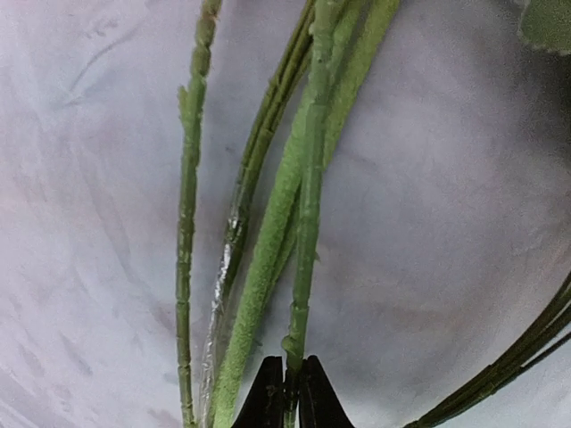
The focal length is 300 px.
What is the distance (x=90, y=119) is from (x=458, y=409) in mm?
169

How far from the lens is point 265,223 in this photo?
0.300 ft

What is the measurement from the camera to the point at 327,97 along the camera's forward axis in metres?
0.08

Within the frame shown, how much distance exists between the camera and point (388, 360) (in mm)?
94

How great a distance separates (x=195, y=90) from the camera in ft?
0.29

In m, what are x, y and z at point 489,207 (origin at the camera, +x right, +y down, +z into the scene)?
(0.065, -0.002, 0.083)

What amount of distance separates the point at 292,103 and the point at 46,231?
11.8 cm

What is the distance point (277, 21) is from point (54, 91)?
9.8 centimetres

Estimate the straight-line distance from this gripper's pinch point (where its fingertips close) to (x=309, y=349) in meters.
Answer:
0.009

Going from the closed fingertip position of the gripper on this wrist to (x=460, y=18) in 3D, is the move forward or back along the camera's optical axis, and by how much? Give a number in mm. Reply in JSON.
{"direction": "back", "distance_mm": 18}

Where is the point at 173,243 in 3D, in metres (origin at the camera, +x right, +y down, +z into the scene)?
(-0.039, 0.011, 0.098)

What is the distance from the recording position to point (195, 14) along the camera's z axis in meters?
0.09

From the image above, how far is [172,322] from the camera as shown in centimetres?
10.4

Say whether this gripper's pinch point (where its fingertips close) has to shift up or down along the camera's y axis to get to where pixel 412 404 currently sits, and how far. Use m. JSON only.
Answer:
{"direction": "down", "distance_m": 0.023}

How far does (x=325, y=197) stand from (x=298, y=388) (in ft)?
0.20

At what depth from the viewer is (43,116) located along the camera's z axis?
0.10 metres

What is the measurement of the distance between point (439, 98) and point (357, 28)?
3.3 cm

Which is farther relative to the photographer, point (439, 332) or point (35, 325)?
point (35, 325)

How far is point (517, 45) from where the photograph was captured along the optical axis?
0.241 ft

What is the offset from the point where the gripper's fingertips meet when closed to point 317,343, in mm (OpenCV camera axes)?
(9, -8, 3)

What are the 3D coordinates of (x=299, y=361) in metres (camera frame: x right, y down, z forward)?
(0.004, 0.047, 0.088)

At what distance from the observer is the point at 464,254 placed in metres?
0.09

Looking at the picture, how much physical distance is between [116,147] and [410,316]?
0.388ft

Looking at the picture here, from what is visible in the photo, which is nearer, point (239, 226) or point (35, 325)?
point (239, 226)
